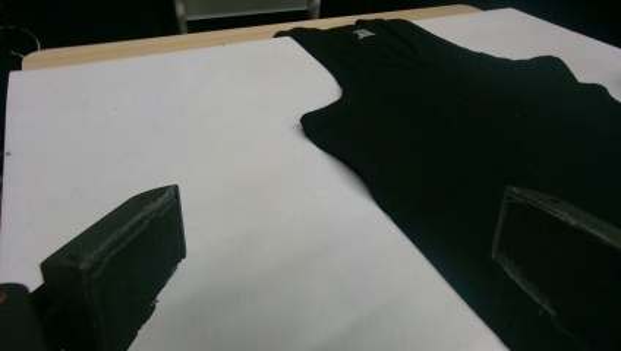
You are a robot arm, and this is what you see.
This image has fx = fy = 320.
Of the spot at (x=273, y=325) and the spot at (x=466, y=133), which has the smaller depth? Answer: That would be the spot at (x=273, y=325).
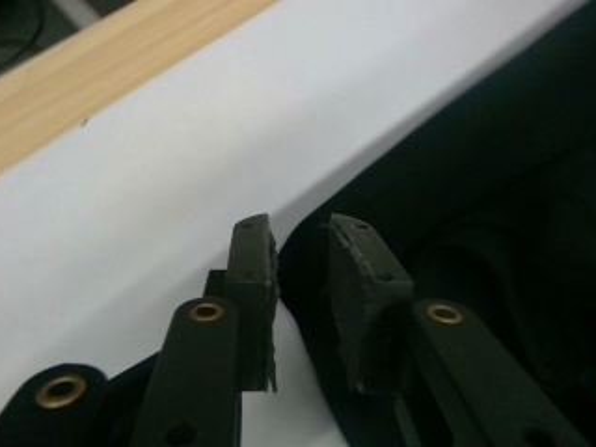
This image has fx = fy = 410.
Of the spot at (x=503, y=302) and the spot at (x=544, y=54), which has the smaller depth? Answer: That would be the spot at (x=503, y=302).
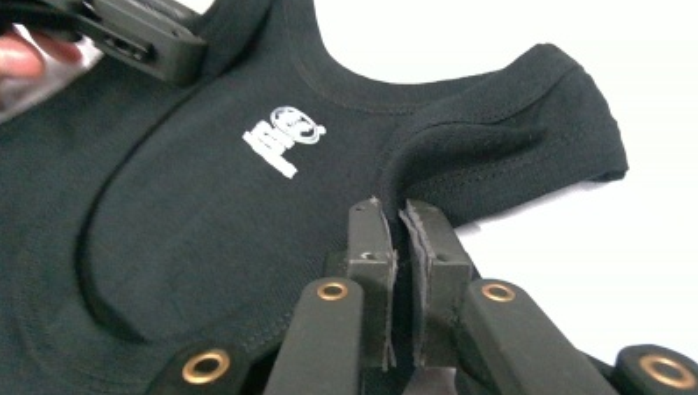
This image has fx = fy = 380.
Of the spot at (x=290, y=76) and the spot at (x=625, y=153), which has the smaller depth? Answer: That would be the spot at (x=625, y=153).
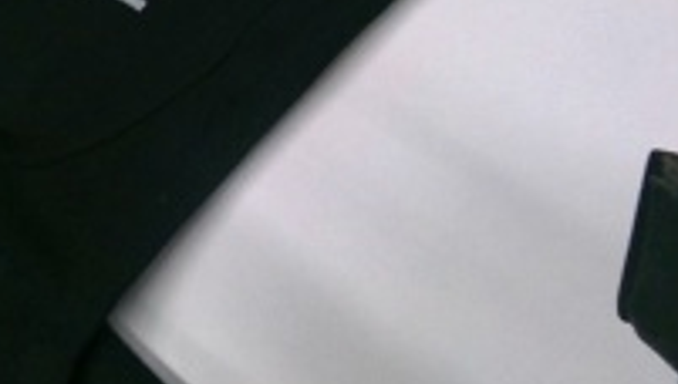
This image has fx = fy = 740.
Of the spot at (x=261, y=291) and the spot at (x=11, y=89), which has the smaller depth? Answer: That would be the spot at (x=261, y=291).
